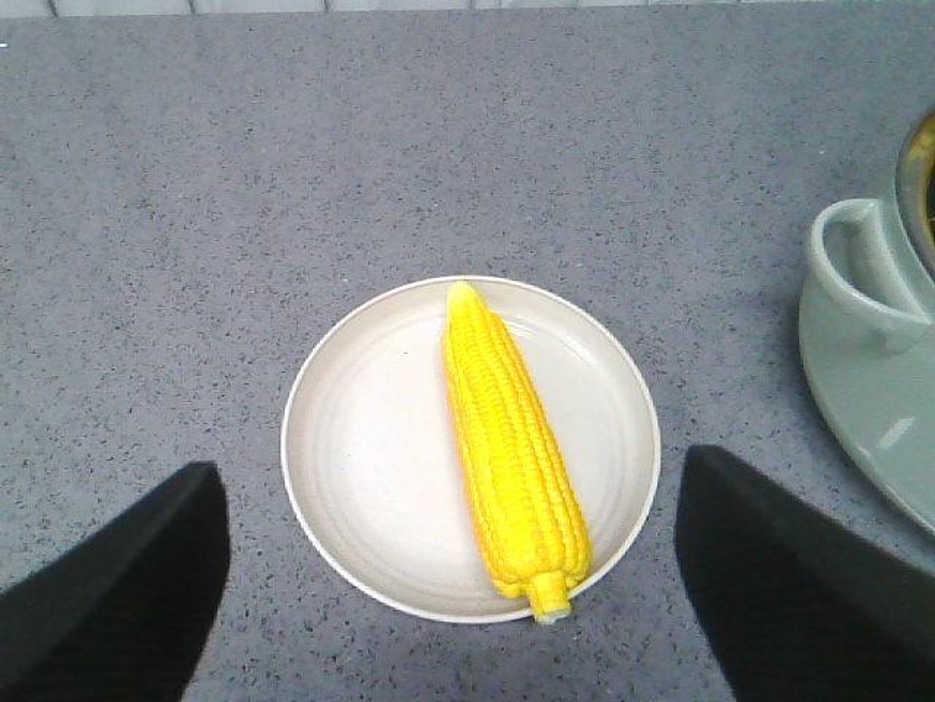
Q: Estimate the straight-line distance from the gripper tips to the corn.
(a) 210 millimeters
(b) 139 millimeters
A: (a) 210 millimeters
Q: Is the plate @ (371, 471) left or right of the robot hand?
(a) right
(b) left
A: (b) left
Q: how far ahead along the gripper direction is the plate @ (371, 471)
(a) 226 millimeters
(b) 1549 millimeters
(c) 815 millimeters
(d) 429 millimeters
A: (a) 226 millimeters
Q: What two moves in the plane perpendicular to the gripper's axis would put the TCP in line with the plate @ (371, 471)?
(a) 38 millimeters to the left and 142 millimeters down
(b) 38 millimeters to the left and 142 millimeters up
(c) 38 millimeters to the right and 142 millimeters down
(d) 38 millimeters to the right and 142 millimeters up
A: (a) 38 millimeters to the left and 142 millimeters down
